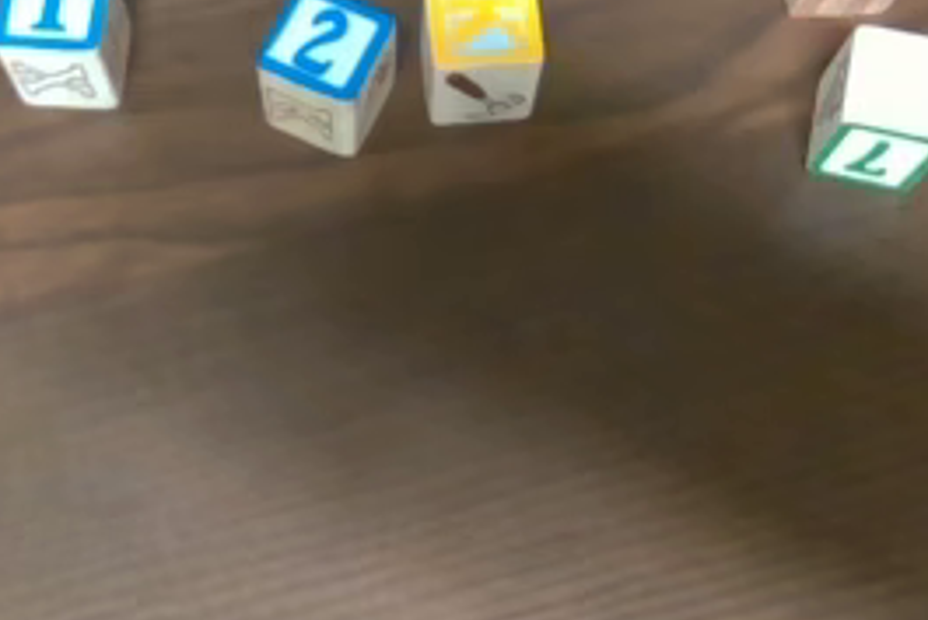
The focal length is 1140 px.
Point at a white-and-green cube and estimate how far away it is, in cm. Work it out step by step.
Position in the image: (887, 110)
Opposite edges: (873, 183), (902, 32)
Size in pixels = √((902 - 873)² + (183 - 32)²) = 154 px
Actual size ≈ 4.0 cm
Depth = focal length × actual size / size in pixels = 1140 × 4.0 / 154 = 29.6 cm
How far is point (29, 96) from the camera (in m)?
0.334
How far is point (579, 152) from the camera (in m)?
0.332
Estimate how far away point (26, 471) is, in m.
0.312
